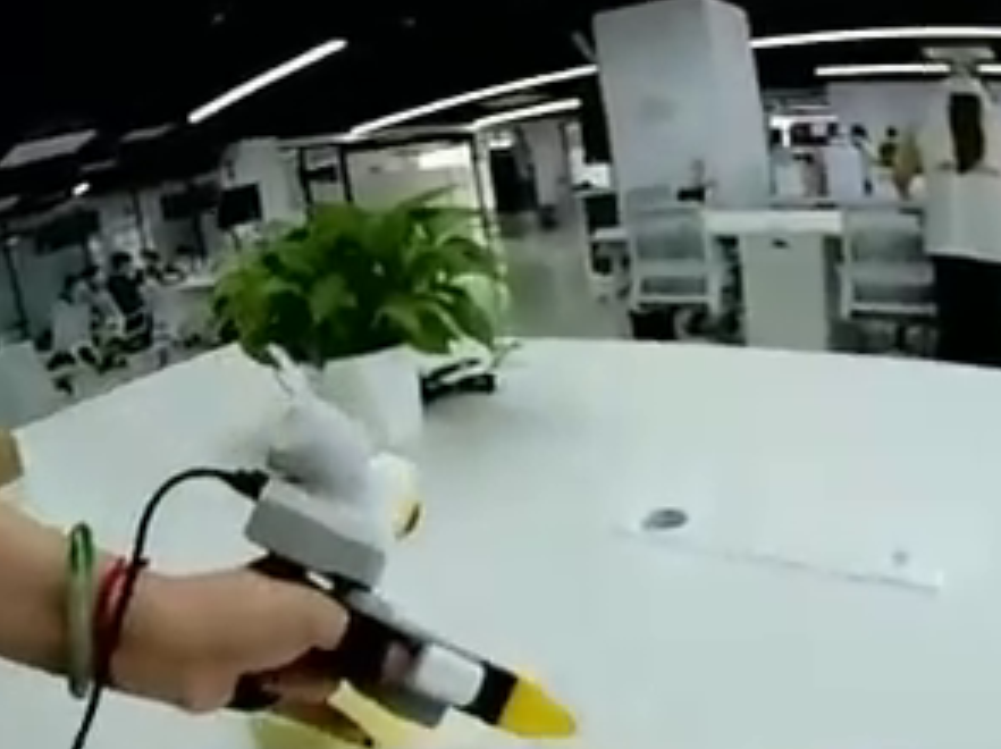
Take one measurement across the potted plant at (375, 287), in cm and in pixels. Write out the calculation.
Actual size ≈ 26.1 cm
Edges: (311, 365), (443, 205)
Size in pixels = √((443 - 311)² + (365 - 205)²) = 207 px
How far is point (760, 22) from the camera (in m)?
5.13
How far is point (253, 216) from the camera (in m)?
5.62
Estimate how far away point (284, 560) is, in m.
0.31
